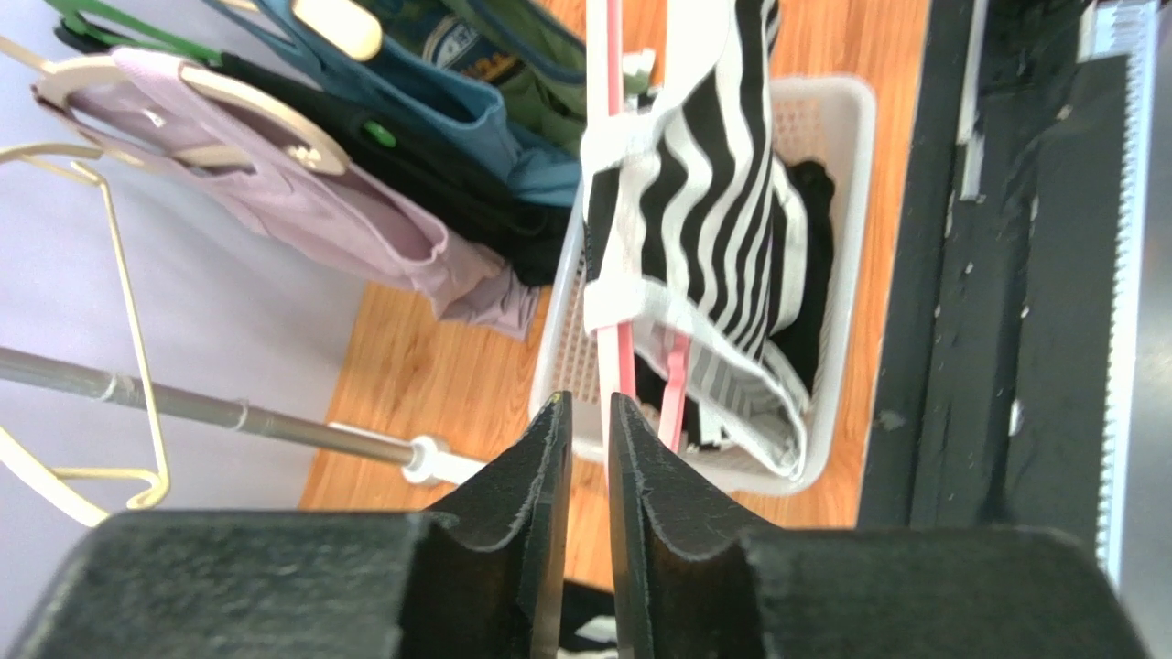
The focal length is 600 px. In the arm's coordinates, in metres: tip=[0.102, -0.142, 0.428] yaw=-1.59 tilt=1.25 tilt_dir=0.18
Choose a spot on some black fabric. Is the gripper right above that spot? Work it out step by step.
Black fabric: pixel (445, 181)
Going straight down, the gripper lands at: (845, 497)
Error right in the image ≈ -0.247 m
Error up in the image ≈ 0.243 m
Image right, in the arm's axes = (cos(yaw), sin(yaw)) = (cos(-1.59), sin(-1.59)) = (-0.019, -1.000)
Image up, in the arm's axes = (-sin(yaw), cos(yaw)) = (1.000, -0.019)
Move = error right · image right + error up · image up = -0.247 · (-0.019, -1.000) + 0.243 · (1.000, -0.019) = (0.248, 0.242) m
Goal = tip + move = (0.102, -0.142) + (0.248, 0.242) = (0.350, 0.100) m
Distance to move = √(0.248² + 0.242²) = 0.347 m
Lined up (within 0.02 m)? 0.347 ≥ 0.02, so no
